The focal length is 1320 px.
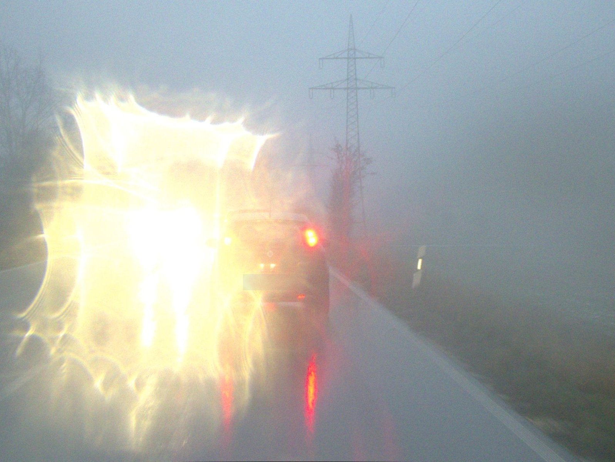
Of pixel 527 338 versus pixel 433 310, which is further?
pixel 433 310

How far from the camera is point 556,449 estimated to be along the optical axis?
8597mm

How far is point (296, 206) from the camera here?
17488 mm

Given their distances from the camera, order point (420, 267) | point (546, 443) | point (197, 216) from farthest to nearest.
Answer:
1. point (197, 216)
2. point (420, 267)
3. point (546, 443)

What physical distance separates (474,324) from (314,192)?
2711 mm

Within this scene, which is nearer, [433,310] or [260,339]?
[260,339]

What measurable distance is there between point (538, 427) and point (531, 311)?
7063mm

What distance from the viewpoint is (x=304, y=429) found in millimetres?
17263

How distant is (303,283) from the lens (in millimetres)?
17317

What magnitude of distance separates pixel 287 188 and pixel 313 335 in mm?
1956

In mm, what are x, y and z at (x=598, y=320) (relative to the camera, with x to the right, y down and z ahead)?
(3320, 1021, 15106)

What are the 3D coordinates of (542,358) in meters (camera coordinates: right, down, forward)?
(2.20, 1.18, 12.33)

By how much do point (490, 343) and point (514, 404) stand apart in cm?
397

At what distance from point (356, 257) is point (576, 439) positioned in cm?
852

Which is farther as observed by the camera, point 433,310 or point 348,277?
point 433,310

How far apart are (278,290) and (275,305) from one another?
190mm

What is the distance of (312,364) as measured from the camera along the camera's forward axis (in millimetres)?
17279

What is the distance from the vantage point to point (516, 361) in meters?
12.1

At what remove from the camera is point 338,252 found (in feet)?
56.9

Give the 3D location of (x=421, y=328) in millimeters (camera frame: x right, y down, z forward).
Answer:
(1433, 1217, 16665)

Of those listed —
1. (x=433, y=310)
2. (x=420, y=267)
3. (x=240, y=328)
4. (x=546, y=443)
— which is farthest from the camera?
(x=420, y=267)

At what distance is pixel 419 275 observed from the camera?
2305 centimetres

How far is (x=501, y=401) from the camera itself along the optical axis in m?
10.6
